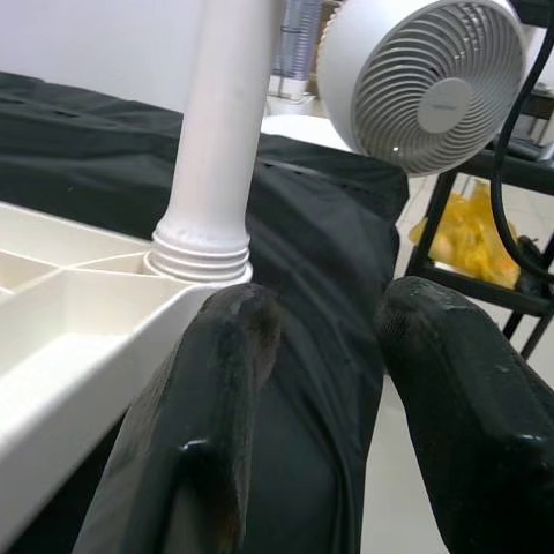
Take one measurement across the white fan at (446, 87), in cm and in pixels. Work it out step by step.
Real size ≈ 26.4 cm
Endpoints: (320, 87), (518, 87)
Apparent size = 518 − 320 = 198 px
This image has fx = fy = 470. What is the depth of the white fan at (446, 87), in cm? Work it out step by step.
Distance from the camera = focal length × real size / apparent size = 470 × 26.4 / 198 = 62.7 cm
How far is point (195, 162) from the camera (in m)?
0.243
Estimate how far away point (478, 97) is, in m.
0.621
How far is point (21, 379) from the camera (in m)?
0.194
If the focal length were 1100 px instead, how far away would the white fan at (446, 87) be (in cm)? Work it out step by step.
Distance from the camera = focal length × real size / apparent size = 1100 × 26.4 / 198 = 146.7 cm
